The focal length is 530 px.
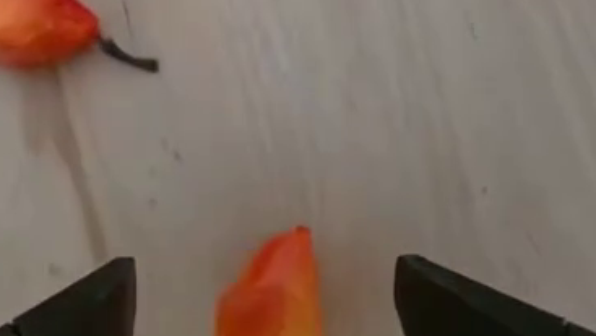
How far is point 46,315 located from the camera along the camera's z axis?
2.79 inches

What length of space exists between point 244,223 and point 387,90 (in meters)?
0.05

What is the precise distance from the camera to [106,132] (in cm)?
13.4

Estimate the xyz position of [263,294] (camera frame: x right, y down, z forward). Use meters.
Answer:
(-0.008, 0.028, 0.116)

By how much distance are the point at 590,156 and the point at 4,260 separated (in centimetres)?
15.3

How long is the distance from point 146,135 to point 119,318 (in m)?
0.06

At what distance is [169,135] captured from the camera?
0.14 m

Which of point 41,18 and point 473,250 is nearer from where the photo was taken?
point 41,18

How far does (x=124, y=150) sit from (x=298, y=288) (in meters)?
0.06

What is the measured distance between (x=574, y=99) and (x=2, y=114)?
0.15 meters

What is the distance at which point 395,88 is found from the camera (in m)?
0.14

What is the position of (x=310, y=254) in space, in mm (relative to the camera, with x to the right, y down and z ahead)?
(3, 21, 128)

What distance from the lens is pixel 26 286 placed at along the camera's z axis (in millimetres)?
131

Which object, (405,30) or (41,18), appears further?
(405,30)

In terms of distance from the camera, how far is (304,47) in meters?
0.14

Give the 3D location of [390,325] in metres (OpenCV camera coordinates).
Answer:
(0.023, 0.040, 0.136)

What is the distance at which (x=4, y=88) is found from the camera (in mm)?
133

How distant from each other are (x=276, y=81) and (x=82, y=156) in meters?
0.06

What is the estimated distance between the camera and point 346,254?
137 millimetres

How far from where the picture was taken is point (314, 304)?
12.0cm
